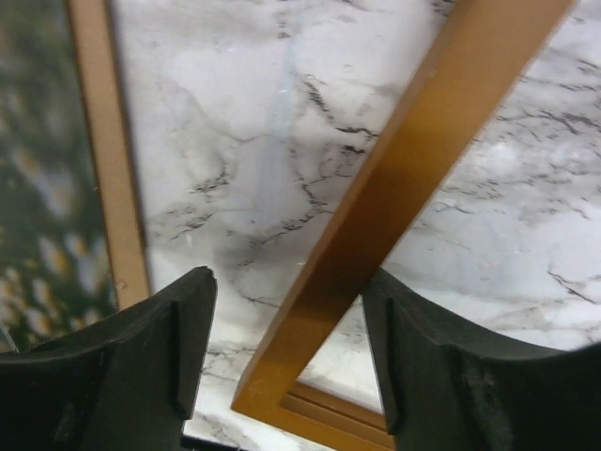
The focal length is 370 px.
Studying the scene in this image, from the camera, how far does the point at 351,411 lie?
20.0 cm

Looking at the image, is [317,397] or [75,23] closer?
[75,23]

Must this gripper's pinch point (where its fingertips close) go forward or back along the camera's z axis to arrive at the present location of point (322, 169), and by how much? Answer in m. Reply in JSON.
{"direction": "back", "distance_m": 0.020}

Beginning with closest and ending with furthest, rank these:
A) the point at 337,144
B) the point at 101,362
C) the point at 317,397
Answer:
the point at 101,362 < the point at 337,144 < the point at 317,397

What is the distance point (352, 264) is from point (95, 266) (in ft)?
0.384

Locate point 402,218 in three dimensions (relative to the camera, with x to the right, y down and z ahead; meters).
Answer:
(0.032, -0.003, 0.119)

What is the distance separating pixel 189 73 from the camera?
118 mm

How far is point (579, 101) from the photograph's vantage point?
10.5 centimetres

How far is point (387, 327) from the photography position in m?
0.111

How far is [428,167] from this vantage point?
109mm

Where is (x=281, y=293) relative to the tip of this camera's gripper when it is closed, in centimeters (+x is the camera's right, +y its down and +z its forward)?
(-0.4, 1.0, 1.6)

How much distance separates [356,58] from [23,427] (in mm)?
111

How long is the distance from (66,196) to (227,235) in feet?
0.217

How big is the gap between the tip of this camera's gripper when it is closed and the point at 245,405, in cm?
8.2

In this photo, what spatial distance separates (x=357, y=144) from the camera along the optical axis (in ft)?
0.401

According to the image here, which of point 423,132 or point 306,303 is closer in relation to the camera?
point 423,132

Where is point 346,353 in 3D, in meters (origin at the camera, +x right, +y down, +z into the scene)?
(0.022, 0.062, 0.181)

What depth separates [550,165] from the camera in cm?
11.6

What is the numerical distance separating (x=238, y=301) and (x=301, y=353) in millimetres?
38

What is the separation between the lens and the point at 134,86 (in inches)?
4.84

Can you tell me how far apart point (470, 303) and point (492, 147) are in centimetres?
6.7

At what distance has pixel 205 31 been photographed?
0.110 metres

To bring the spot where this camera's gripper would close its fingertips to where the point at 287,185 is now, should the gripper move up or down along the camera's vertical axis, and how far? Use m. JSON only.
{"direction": "up", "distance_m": 0.035}

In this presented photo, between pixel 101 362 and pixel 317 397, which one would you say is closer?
pixel 101 362

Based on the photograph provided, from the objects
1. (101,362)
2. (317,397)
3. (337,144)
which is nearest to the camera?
(101,362)

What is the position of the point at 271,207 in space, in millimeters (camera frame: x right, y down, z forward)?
(-12, -8, 141)
